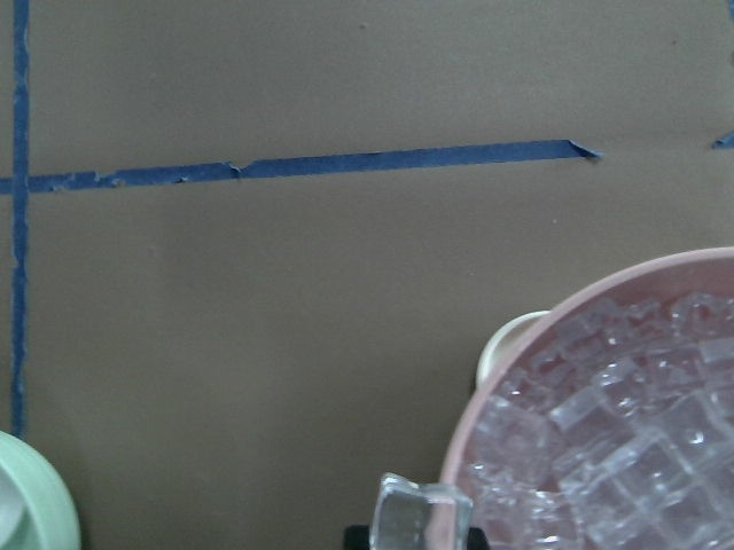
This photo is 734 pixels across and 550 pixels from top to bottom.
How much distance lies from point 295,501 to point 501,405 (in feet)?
0.429

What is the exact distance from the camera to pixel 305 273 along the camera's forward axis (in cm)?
28.7

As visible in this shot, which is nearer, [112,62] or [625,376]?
[625,376]

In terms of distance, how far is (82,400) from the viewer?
0.295 m

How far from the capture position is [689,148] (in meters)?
0.271

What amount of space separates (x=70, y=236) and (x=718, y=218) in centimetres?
34.9

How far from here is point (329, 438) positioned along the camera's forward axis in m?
0.280

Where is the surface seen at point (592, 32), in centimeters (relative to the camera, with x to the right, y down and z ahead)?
(11.8, -12.7, 27.9)

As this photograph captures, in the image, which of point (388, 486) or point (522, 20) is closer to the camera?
point (388, 486)

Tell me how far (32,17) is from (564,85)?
31.1 centimetres

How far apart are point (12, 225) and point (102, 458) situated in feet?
0.474

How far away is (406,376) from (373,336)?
2.7cm

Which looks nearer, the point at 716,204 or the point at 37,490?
the point at 37,490

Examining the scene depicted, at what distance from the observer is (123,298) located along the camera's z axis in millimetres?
297

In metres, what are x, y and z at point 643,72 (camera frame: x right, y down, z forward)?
(0.143, -0.105, 0.275)

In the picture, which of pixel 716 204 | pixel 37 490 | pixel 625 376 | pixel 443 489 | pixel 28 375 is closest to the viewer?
pixel 443 489

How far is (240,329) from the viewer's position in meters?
0.289

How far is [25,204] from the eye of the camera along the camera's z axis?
12.07 inches

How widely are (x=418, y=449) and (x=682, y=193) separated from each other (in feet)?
0.620

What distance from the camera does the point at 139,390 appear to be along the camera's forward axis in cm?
29.3

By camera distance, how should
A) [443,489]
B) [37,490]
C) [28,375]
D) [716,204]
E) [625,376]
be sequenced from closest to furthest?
[443,489], [625,376], [37,490], [716,204], [28,375]

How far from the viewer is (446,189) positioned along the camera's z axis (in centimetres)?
28.2

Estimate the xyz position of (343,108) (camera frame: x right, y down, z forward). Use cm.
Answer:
(-1.4, -9.1, 29.1)
